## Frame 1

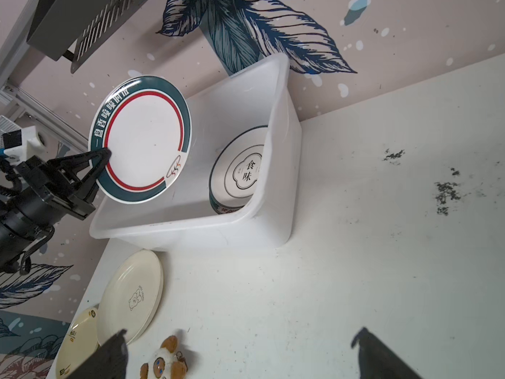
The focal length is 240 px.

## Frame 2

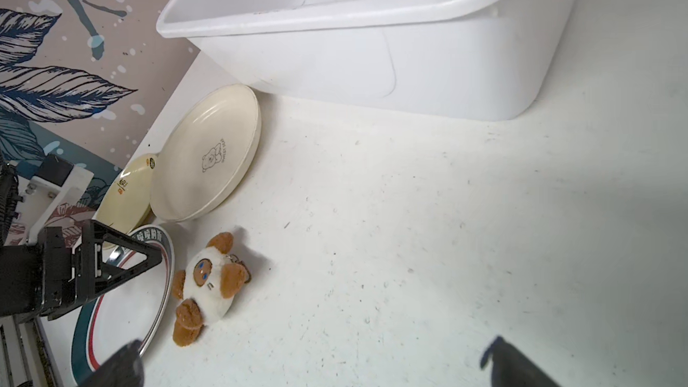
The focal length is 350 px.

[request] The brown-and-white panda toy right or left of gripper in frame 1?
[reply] Left.
